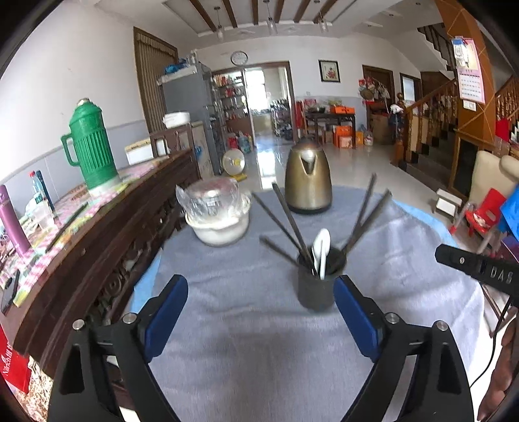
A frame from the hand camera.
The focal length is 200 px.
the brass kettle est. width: 13 cm
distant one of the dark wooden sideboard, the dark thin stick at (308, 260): The dark wooden sideboard
